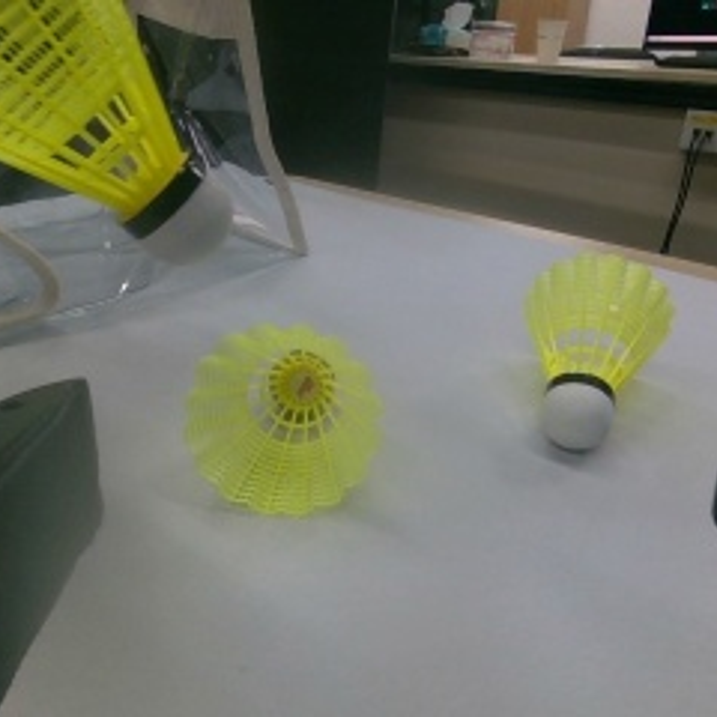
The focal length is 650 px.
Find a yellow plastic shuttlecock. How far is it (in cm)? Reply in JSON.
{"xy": [282, 401], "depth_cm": 25.1}
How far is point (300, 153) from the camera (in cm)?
129.8
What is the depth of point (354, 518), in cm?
21.9
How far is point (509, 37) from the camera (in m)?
1.856
